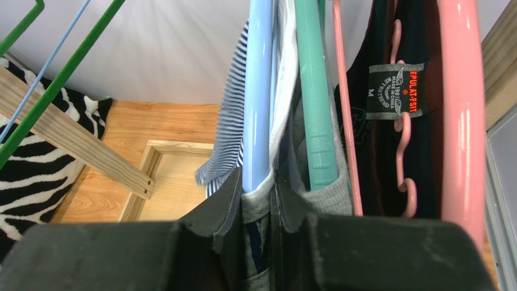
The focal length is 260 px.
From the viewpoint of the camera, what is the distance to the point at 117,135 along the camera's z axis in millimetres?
758

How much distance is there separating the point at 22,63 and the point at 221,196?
2.963 ft

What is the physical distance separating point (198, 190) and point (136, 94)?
37.4cm

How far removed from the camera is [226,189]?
0.355 ft

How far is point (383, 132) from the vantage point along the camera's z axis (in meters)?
0.199

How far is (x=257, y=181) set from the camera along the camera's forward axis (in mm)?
117

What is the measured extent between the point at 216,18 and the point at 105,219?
531 mm

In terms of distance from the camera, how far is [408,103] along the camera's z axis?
0.597 feet

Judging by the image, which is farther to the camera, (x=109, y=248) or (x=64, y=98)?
(x=64, y=98)

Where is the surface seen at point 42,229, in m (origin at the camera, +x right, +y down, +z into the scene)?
(-0.028, 0.011, 0.034)

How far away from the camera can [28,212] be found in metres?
0.581

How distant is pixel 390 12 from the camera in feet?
0.710

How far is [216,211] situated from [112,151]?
1.634 feet

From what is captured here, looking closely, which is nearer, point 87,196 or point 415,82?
point 415,82

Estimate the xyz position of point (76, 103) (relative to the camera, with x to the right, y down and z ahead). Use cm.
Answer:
(-50.8, -11.6, 73.3)

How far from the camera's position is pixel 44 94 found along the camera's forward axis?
31.1 centimetres

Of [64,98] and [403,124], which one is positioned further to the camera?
[64,98]
